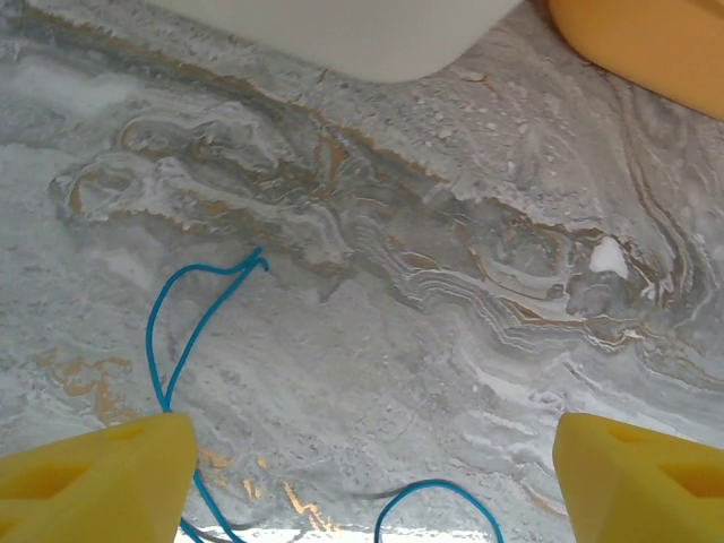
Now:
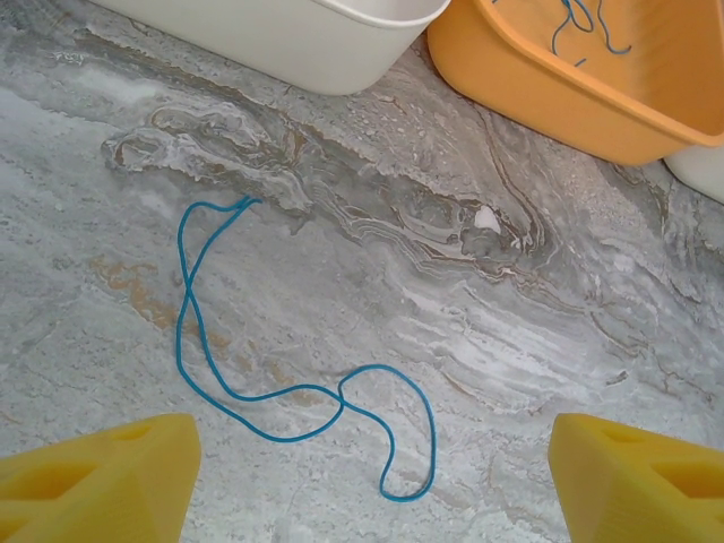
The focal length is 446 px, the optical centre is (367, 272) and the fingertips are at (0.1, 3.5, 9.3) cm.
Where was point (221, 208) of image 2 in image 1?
[220, 269]
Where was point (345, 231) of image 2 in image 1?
[399, 291]
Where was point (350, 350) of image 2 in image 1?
[396, 462]
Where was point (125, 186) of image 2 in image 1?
[84, 244]
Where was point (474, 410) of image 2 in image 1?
[563, 534]
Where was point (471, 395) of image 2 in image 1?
[560, 514]
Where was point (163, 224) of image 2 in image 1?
[138, 299]
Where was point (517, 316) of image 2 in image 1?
[639, 399]
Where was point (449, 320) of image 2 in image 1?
[540, 412]
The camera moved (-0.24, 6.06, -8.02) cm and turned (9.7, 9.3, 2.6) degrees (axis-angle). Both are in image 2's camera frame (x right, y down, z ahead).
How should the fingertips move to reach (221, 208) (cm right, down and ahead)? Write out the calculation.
Match in image 1: (220, 269)
Lens distortion: small
Without the rotation = (220, 269) rotated by (-9.7, -9.3, -2.6) degrees = (133, 357)
Shift in y = 357 - 208 = 149 px
Pixels from centre = 357 - 272 = 85 px
Depth = (focal length · move down - pixels from centre · move ahead) / shift = (446 · 6.06 - 85 · (-8.02)) / 149 = (2702.76 - (-681.7)) / 149 = 3384.46 / 149 = 22.7 cm
Right of the camera = (x - centre x) · depth / focal length = (221 - 367) · 22.7 / 446 = -7.4 cm
Down from the camera = (y - centre y) · depth / focal length = (208 - 272) · 22.7 / 446 = -3.3 cm
Offset = (right, down, depth) - fingertips = (-7.4, -3.3, 22.7) - (0.1, 3.5, 9.3) = (-7.5, -6.8, 13.4) cm
Between the fingers? no
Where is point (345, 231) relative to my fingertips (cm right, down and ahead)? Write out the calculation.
Match in image 1: (399, 291)
Lens distortion: small
Without the rotation = (399, 291) rotated by (-9.7, -9.3, -2.6) degrees = (329, 368)
Shift in y = 368 - 231 = 137 px
Pixels from centre = 368 - 272 = 96 px
Depth = (focal length · move down - pixels from centre · move ahead) / shift = (446 · 6.06 - 96 · (-8.02)) / 137 = (2702.76 - (-769.92)) / 137 = 3472.68 / 137 = 25.3 cm
Right of the camera = (x - centre x) · depth / focal length = (345 - 367) · 25.3 / 446 = -1.2 cm
Down from the camera = (y - centre y) · depth / focal length = (231 - 272) · 25.3 / 446 = -2.3 cm
Offset = (right, down, depth) - fingertips = (-1.2, -2.3, 25.3) - (0.1, 3.5, 9.3) = (-1.3, -5.8, 16.0) cm
Between the fingers? no
